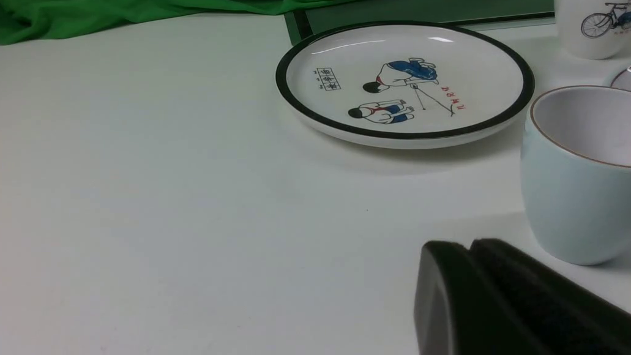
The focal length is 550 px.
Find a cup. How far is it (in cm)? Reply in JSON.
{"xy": [577, 171], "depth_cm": 25.0}
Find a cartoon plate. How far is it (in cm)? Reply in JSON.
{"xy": [406, 83], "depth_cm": 44.3}
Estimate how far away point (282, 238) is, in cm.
32.1
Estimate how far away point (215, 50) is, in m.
0.537
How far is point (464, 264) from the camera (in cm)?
10.3
